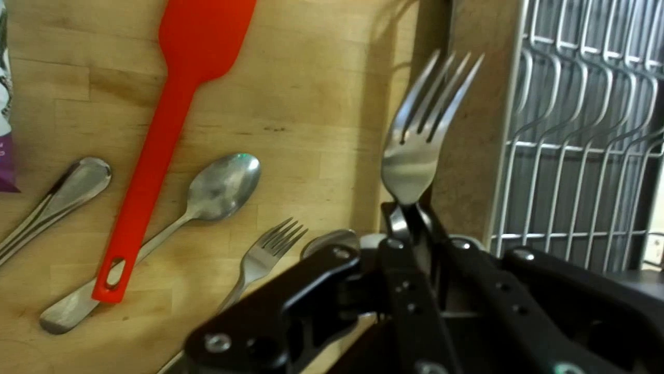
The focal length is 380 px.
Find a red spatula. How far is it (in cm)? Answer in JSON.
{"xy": [204, 26], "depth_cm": 27.7}
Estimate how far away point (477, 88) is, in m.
0.266
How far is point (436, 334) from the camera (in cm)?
7.9
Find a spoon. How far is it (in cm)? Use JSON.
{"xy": [222, 186], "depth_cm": 29.7}
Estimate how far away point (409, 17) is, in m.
0.336
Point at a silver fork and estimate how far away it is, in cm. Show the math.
Location: (423, 118)
Edges: (397, 111), (446, 131)
Size in pixels = sqrt((446 - 397)^2 + (131 - 111)^2) = 53 px
Real size: about 2.3 cm
Depth = focal length * real size / size in pixels = 380 * 2.3 / 53 = 16.5 cm
